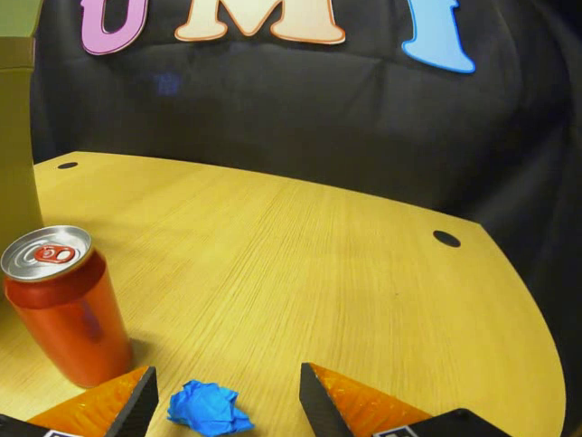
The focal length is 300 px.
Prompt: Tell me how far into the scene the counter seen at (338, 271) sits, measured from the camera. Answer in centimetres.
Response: About 34.0 cm

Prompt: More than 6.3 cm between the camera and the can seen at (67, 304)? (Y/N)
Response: Y

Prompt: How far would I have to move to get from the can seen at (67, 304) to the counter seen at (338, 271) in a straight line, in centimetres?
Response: About 29.0 cm

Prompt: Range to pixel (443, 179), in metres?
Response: About 0.602 m

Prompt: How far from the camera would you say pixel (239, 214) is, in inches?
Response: About 18.0 in

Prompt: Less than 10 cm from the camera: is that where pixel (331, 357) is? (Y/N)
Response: N

